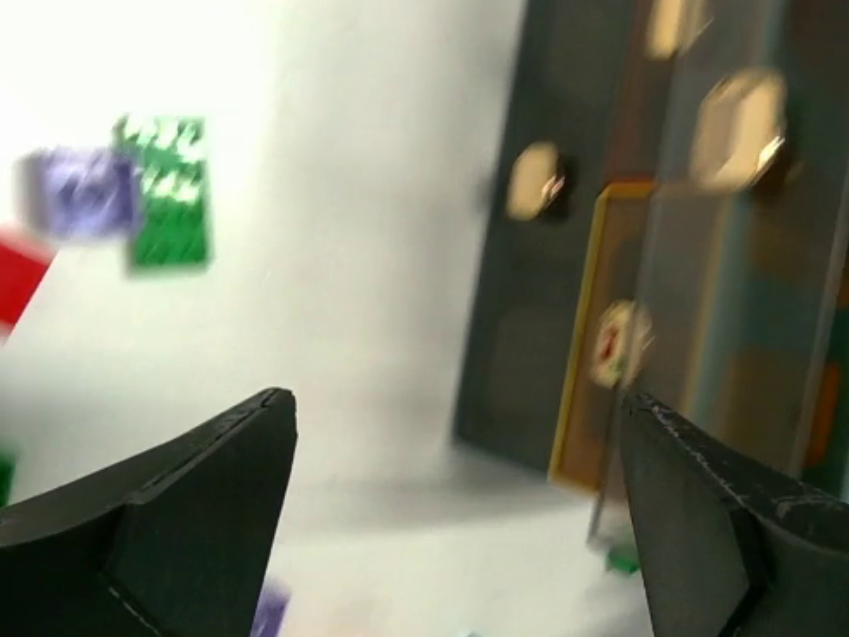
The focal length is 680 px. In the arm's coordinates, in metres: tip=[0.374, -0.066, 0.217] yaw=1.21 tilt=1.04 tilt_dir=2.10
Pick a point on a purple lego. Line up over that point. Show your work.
Purple lego: at (87, 189)
Where the gripper would land: (122, 320)
Gap right in the image: about -0.015 m
Gap up in the image: about 0.054 m
Image right, in the arm's axes = (cos(yaw), sin(yaw)) = (cos(1.21), sin(1.21)) = (0.353, 0.936)
Image up, in the arm's axes = (-sin(yaw), cos(yaw)) = (-0.936, 0.353)
Move = gap right * image right + gap up * image up = -0.015 * (0.353, 0.936) + 0.054 * (-0.936, 0.353) = (-0.056, 0.005) m
Target = tip + move = (0.374, -0.066) + (-0.056, 0.005) = (0.318, -0.061) m
Length of the move = sqrt((-0.056)^2 + 0.005^2) = 0.056 m
Lined up to begin with (within 0.02 m)? 0.056 >= 0.02, so no
